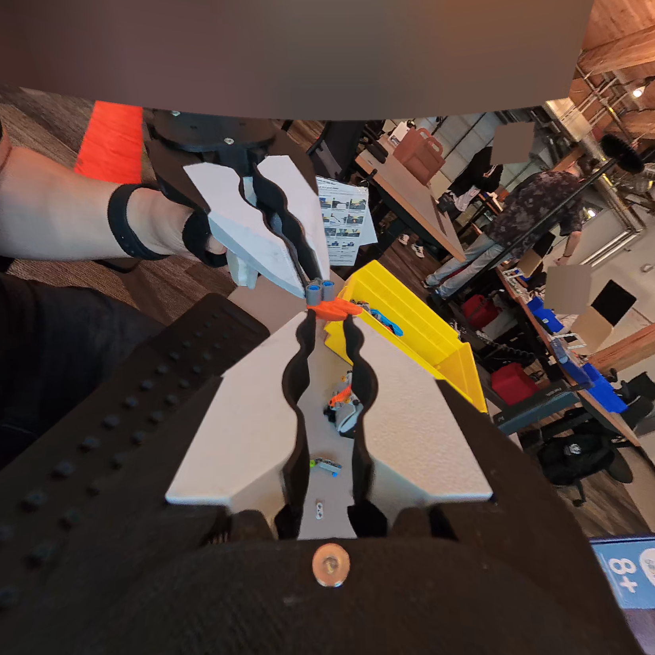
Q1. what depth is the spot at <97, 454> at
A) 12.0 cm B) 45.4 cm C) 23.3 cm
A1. C) 23.3 cm

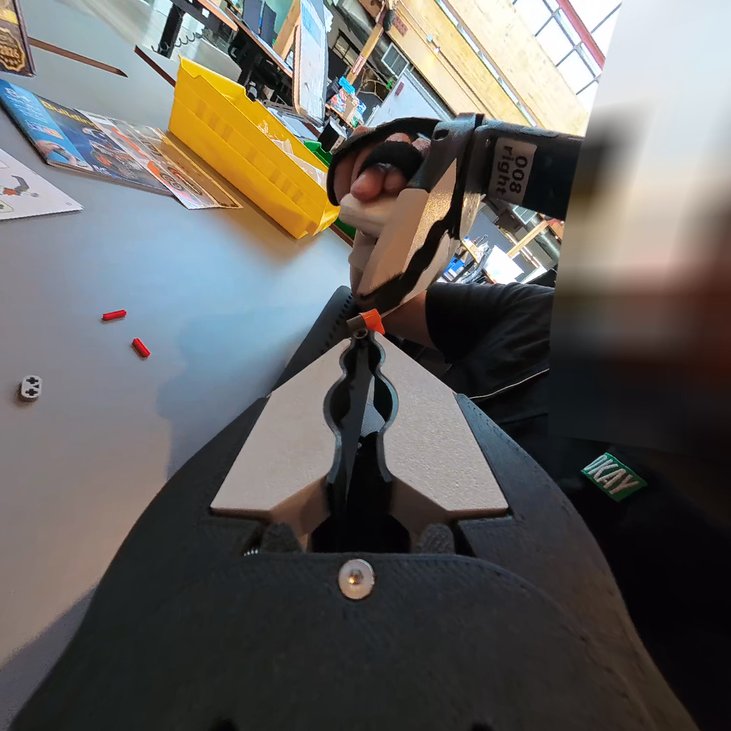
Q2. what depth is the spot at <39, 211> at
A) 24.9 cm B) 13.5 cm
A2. A) 24.9 cm

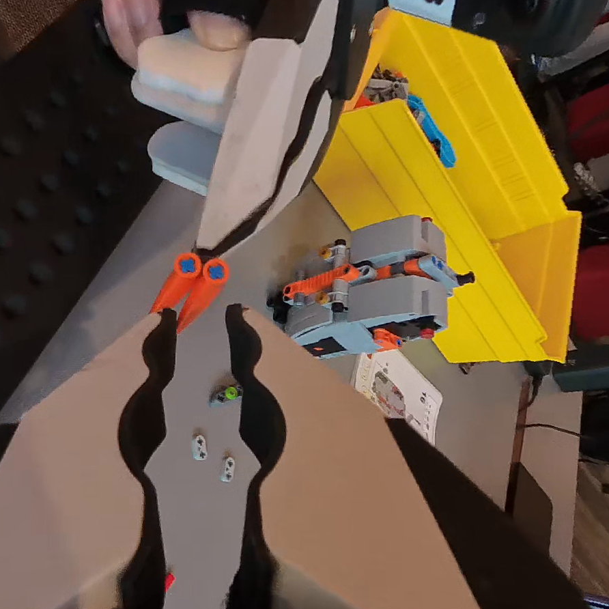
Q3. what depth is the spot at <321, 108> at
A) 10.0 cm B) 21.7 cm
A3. B) 21.7 cm

